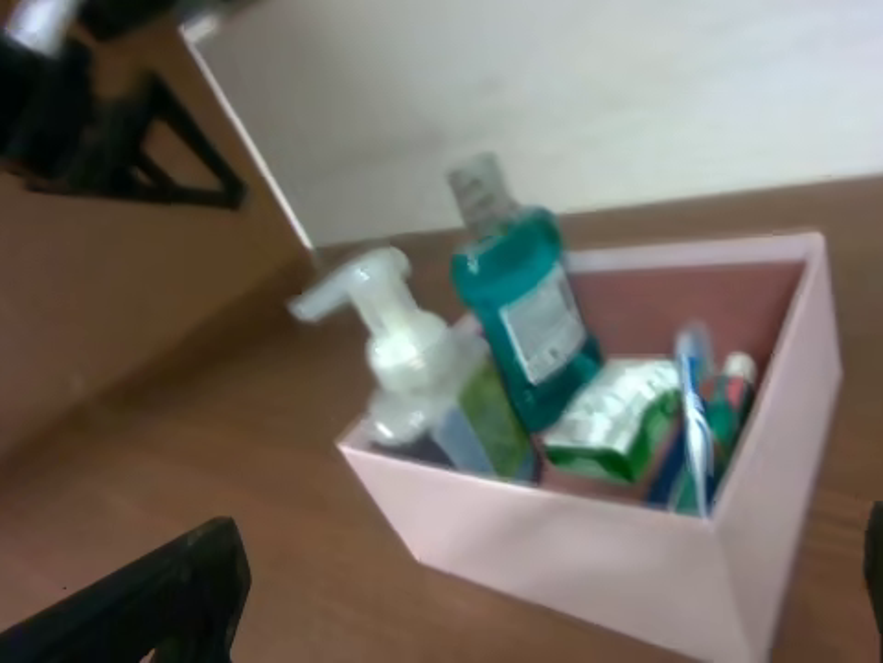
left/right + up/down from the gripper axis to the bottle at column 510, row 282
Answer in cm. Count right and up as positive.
[-1.4, -4.9]
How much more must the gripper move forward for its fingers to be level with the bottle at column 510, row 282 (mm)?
258
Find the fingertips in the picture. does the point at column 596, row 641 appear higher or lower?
lower
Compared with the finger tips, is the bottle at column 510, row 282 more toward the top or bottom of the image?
top
